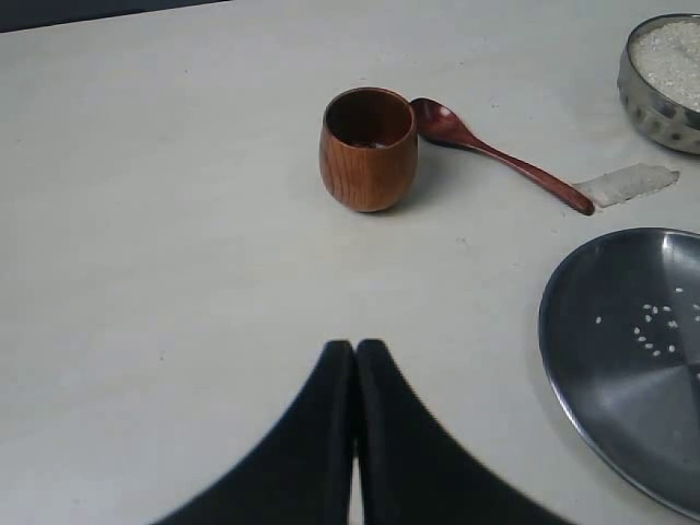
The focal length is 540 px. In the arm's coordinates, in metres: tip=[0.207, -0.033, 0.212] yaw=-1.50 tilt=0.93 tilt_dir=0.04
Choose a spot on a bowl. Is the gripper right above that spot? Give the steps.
Bowl: at (662, 119)
Going straight down, the gripper lands at: (332, 506)
Gap right in the picture ≈ 0.264 m
Gap up in the picture ≈ 0.284 m
Picture right, in the arm's axes = (cos(yaw), sin(yaw)) = (cos(-1.50), sin(-1.50)) = (0.071, -0.997)
Picture up, in the arm's axes = (-sin(yaw), cos(yaw)) = (0.997, 0.071)
Move = gap right · picture right + gap up · picture up = 0.264 · (0.071, -0.997) + 0.284 · (0.997, 0.071) = (0.302, -0.243) m
New position = tip + move = (0.207, -0.033) + (0.302, -0.243) = (0.509, -0.276) m
Distance to move = √(0.302² + (-0.243)²) = 0.388 m
Lined up (within 0.02 m)? 0.388 ≥ 0.02, so no
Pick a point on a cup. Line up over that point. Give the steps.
Cup: at (368, 155)
Going straight down, the gripper lands at: (332, 506)
Gap right in the picture ≈ 0.020 m
Gap up in the picture ≈ 0.205 m
Picture right, in the arm's axes = (cos(yaw), sin(yaw)) = (cos(-1.50), sin(-1.50)) = (0.071, -0.997)
Picture up, in the arm's axes = (-sin(yaw), cos(yaw)) = (0.997, 0.071)
Move = gap right · picture right + gap up · picture up = 0.020 · (0.071, -0.997) + 0.205 · (0.997, 0.071) = (0.206, -0.005) m
New position = tip + move = (0.207, -0.033) + (0.206, -0.005) = (0.413, -0.038) m
Distance to move = √(0.206² + (-0.005)²) = 0.206 m
Lined up before the move (within 0.02 m)? 0.206 ≥ 0.02, so no
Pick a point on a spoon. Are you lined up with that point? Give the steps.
Spoon: at (441, 126)
Going straight down, the gripper lands at: (332, 506)
Gap right in the picture ≈ 0.090 m
Gap up in the picture ≈ 0.299 m
Picture right, in the arm's axes = (cos(yaw), sin(yaw)) = (cos(-1.50), sin(-1.50)) = (0.071, -0.997)
Picture up, in the arm's axes = (-sin(yaw), cos(yaw)) = (0.997, 0.071)
Move = gap right · picture right + gap up · picture up = 0.090 · (0.071, -0.997) + 0.299 · (0.997, 0.071) = (0.304, -0.069) m
New position = tip + move = (0.207, -0.033) + (0.304, -0.069) = (0.511, -0.102) m
Distance to move = √(0.304² + (-0.069)²) = 0.312 m
Lined up (within 0.02 m)? 0.312 ≥ 0.02, so no
